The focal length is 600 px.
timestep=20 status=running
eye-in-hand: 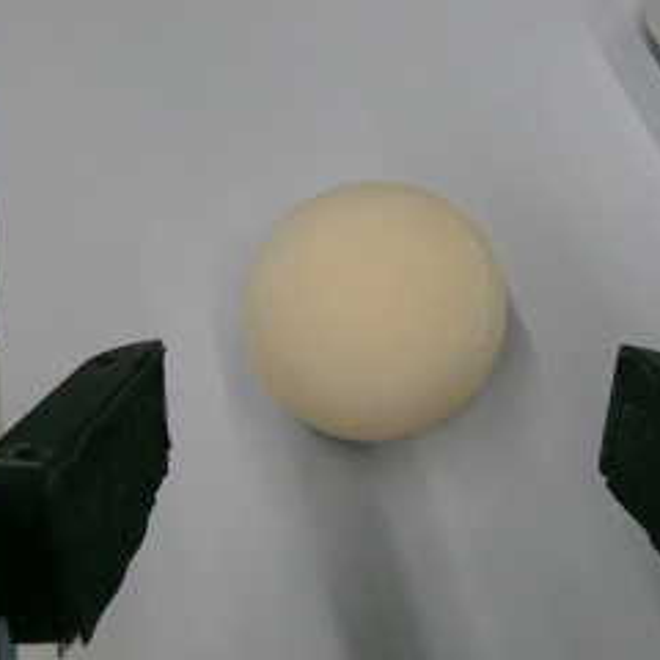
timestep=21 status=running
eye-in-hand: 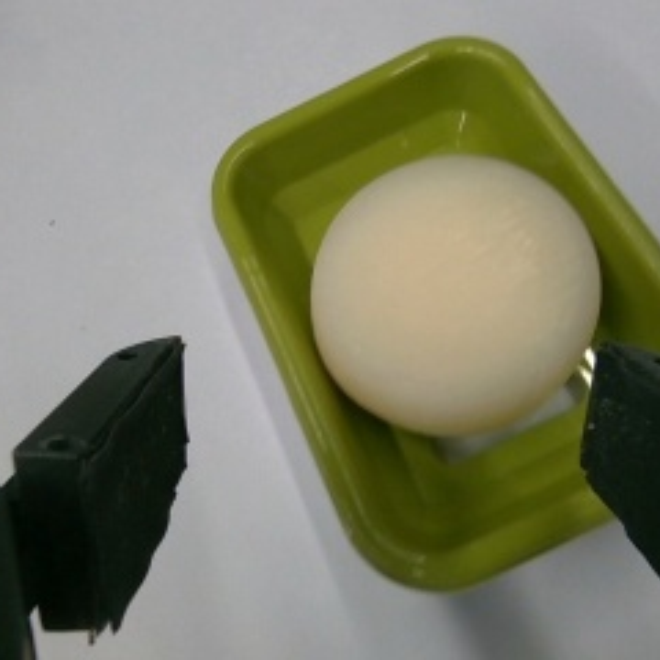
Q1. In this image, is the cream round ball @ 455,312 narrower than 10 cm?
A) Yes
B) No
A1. A

